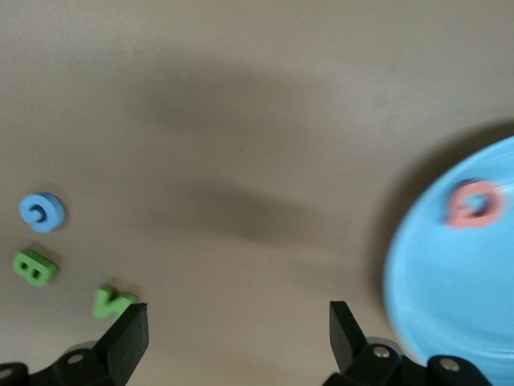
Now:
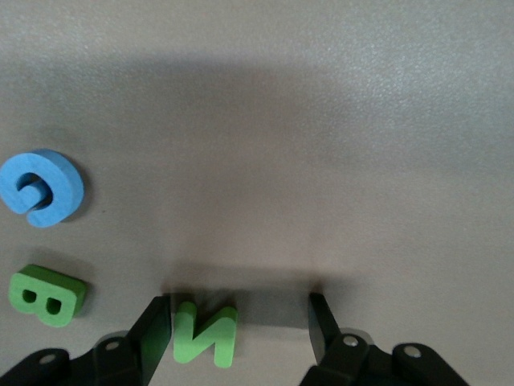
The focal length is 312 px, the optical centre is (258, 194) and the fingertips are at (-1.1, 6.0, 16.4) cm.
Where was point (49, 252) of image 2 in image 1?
[39, 244]
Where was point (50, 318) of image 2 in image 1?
[33, 280]
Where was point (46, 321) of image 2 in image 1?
[30, 281]
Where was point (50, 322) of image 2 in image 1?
[32, 282]
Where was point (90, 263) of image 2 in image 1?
[61, 254]
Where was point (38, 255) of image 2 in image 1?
[33, 244]
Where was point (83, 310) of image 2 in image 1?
[53, 280]
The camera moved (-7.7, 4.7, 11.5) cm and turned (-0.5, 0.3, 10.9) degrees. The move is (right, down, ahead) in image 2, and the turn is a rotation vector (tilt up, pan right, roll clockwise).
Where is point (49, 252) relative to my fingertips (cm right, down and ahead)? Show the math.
In image 1: (39, 244)
Lens distortion: small
Corrected for the turn = (39, 244) rotated by (0.5, -0.3, -10.9) degrees = (50, 282)
Disparity in y = 282 - 252 = 30 px
Pixels from centre = 282 - 194 = 88 px
Depth = (focal length · move down - pixels from centre · move ahead) / disparity = (312 · 4.7 - 88 · 11.5) / 30 = (1466.4 - 1012) / 30 = 454.4 / 30 = 15.1 cm
Right of the camera ≈ -10.3 cm
Down from the camera ≈ 2.9 cm
Offset = (right, down, depth) - fingertips = (-10.3, 2.9, 15.1) - (-1.1, 6.0, 16.4) = (-9.2, -3.1, -1.3) cm
Between the fingers? no
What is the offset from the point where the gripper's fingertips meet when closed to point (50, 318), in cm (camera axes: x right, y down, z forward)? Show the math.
In image 1: (33, 280)
Lens distortion: small
Corrected for the turn = (33, 280) rotated by (0.5, -0.3, -10.9) degrees = (51, 319)
Disparity in x = 51 - 50 = 1 px, too small to triangulate
Estimated depth ≈ 14.7 cm
Right of the camera = (x - centre x) · depth / focal length = (50 - 258) · 14.7 / 312 = -9.8 cm
Down from the camera = (y - centre y) · depth / focal length = (318 - 194) · 14.7 / 312 = 5.8 cm
Offset = (right, down, depth) - fingertips = (-9.8, 5.8, 14.7) - (-1.1, 6.0, 16.4) = (-8.7, -0.2, -1.7) cm
Between the fingers? no
